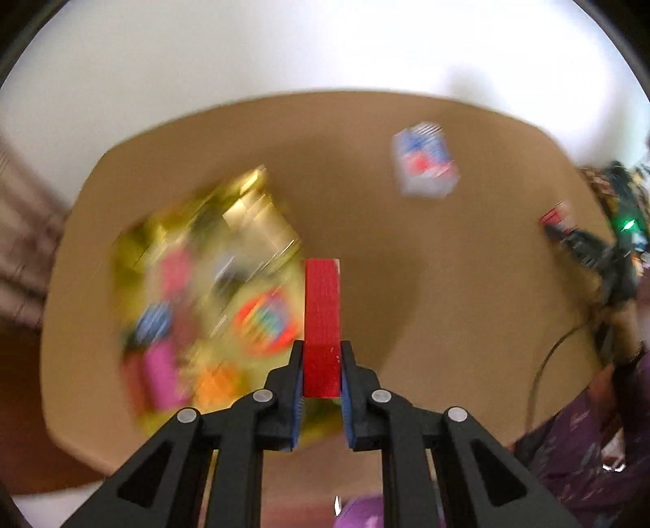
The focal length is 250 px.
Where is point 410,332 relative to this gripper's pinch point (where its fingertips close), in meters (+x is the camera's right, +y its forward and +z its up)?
(0.077, 0.073, -0.012)

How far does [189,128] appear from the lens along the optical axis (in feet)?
1.03

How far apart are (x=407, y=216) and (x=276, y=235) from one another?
13.6 centimetres

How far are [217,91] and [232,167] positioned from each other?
223mm

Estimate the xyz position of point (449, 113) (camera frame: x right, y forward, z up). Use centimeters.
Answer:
(22.9, 33.1, 29.2)

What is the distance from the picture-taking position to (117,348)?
7.62 inches

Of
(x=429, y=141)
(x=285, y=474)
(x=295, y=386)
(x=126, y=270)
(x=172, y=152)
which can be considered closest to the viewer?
(x=295, y=386)

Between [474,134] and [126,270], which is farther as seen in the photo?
[474,134]

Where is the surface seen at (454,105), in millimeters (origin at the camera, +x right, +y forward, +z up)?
(258, 347, 334)

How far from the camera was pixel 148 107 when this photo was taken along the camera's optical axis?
30.7 cm

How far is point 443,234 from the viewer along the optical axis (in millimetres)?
238

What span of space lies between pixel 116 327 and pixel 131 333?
0.201 feet

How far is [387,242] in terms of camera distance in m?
0.23

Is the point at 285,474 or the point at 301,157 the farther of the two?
the point at 301,157

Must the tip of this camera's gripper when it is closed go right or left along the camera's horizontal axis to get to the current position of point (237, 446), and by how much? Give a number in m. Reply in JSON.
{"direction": "left", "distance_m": 0.022}

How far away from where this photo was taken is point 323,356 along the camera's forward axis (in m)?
0.11

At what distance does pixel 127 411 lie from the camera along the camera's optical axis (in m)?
0.17

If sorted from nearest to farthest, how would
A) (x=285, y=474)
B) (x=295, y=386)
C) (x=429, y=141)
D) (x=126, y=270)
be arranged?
(x=295, y=386)
(x=285, y=474)
(x=126, y=270)
(x=429, y=141)

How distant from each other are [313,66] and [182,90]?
23.9cm

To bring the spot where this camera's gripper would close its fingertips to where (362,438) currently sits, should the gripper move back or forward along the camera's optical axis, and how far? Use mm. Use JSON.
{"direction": "back", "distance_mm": 66}

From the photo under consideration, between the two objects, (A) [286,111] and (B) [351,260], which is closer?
(B) [351,260]

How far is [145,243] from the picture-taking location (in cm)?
20.4

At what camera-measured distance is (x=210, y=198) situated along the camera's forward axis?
216 mm

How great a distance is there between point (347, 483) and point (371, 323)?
146 mm

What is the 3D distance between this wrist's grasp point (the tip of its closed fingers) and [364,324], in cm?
8.5

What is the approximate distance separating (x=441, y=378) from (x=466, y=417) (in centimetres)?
14.7

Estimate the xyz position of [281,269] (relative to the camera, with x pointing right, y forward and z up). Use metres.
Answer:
(-0.033, 0.206, 0.007)
